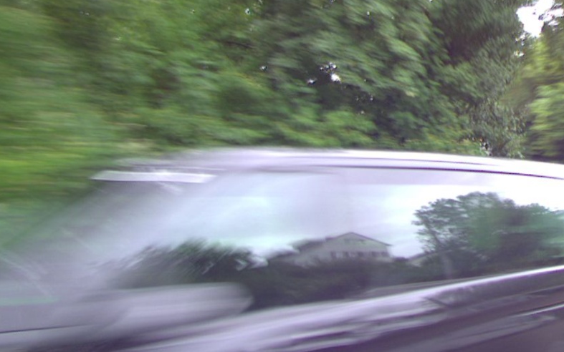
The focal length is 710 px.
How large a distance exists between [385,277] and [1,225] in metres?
2.00

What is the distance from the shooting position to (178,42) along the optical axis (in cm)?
1225

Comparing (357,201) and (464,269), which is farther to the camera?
(464,269)

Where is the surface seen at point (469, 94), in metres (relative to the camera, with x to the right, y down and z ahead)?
(3.75, -1.59, 13.92)

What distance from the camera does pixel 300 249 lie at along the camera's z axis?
9.92 ft

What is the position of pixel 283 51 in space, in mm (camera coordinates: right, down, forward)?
(70, -2004, 12152)

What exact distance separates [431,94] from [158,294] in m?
10.9

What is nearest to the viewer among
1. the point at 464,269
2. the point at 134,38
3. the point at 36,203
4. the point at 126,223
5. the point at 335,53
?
the point at 126,223

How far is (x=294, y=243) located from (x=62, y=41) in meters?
7.07

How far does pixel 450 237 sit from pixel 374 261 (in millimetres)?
760

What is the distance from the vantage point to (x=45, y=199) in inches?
152

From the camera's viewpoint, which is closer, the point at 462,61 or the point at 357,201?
the point at 357,201

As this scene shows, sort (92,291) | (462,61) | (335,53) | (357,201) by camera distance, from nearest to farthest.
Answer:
1. (357,201)
2. (92,291)
3. (335,53)
4. (462,61)

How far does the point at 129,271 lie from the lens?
2.49 metres

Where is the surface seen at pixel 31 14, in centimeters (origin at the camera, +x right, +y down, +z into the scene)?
(-240, -152, 759)

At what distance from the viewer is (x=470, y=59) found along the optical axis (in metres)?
13.7

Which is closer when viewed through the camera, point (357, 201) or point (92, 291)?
point (357, 201)

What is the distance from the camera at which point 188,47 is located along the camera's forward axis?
12.1 meters

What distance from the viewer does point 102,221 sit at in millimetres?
2547

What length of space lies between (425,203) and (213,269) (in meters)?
1.61

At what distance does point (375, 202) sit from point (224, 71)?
28.8 feet

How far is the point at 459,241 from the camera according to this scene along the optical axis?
11.8ft

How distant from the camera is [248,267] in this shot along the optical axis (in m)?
2.78
